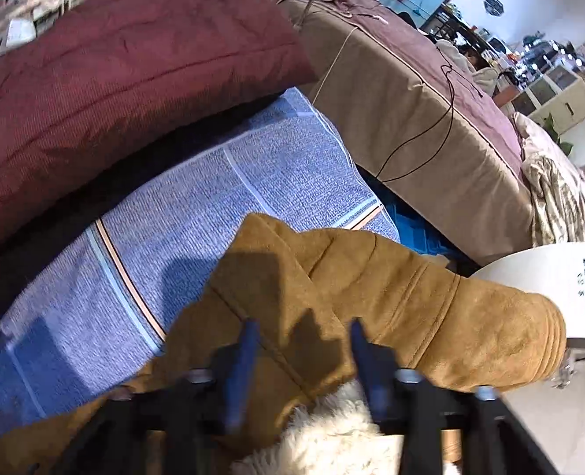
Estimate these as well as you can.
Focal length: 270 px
> i need the depth for pixel (424,420)
5.1 centimeters.
> what depth is the beige mattress at (412,114) at
76.1 centimeters.
> Range to pixel (127,260)?
21.2 centimeters.
> Kindly provide the distance between the beige mattress at (412,114) and pixel (447,149).
16.9 centimeters.
> Which is nearer in depth, pixel (365,272) or pixel (418,79)?
Pixel (365,272).
> what is distance between pixel (127,260) and pixel (455,329)
28.5 centimeters.
